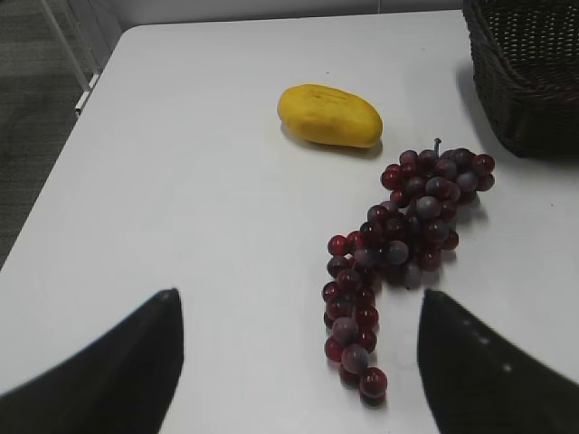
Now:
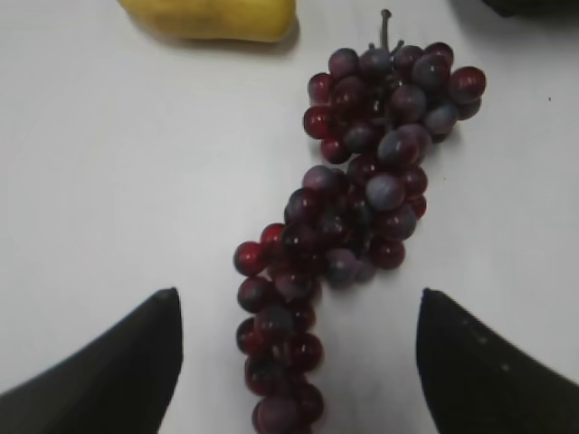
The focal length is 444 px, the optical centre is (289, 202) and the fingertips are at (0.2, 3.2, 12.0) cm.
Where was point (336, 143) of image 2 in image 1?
[400, 193]
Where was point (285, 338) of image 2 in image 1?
[355, 291]
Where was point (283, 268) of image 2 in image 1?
[359, 247]
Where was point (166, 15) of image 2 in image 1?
[308, 124]
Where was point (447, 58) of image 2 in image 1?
[472, 152]
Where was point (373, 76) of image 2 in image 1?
[426, 163]
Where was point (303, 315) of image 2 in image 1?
[367, 294]
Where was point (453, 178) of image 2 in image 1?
[481, 240]
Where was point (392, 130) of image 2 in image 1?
[434, 177]
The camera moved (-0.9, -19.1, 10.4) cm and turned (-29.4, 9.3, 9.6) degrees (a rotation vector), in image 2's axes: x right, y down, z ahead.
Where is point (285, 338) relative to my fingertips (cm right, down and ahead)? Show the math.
Match in image 1: (355, 291)
Lens distortion: small
With the camera's turn undone = (355, 291) rotated by (29.4, -9.3, -9.6) degrees = (277, 51)
Parallax in y = 51 − 338 = -287 px
Pixels from centre = 51 − 202 = -151 px
Depth = (focal length × move down − pixels from centre × move ahead) ÷ parallax = (444 × (-19.1) − (-151) × 10.4) ÷ (-287) = (-8480.4 − (-1570.4)) ÷ (-287) = -6910 ÷ (-287) = 24.1 cm
Right of the camera = (x − centre x) × depth ÷ focal length = (285 − 289) × 24.1 ÷ 444 = -0.2 cm
Down from the camera = (y − centre y) × depth ÷ focal length = (338 − 202) × 24.1 ÷ 444 = 7.4 cm
Offset = (right, down, depth) − fingertips = (-0.2, 7.4, 24.1) − (0.2, 3.2, 12.0) = (-0.4, 4.2, 12.1) cm
Between the fingers? no
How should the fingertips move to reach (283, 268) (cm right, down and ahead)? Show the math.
Match in image 1: (359, 247)
Lens distortion: small
With the camera's turn undone = (359, 247) rotated by (29.4, -9.3, -9.6) degrees = (275, 2)
Parallax in y = 2 − 268 = -266 px
Pixels from centre = 2 − 202 = -200 px
Depth = (focal length × move down − pixels from centre × move ahead) ÷ parallax = (444 × (-19.1) − (-200) × 10.4) ÷ (-266) = (-8480.4 − (-2080)) ÷ (-266) = -6400.4 ÷ (-266) = 24.1 cm
Right of the camera = (x − centre x) × depth ÷ focal length = (283 − 289) × 24.1 ÷ 444 = -0.3 cm
Down from the camera = (y − centre y) × depth ÷ focal length = (268 − 202) × 24.1 ÷ 444 = 3.6 cm
Offset = (right, down, depth) − fingertips = (-0.3, 3.6, 24.1) − (0.2, 3.2, 12.0) = (-0.5, 0.4, 12.1) cm
Between the fingers? no
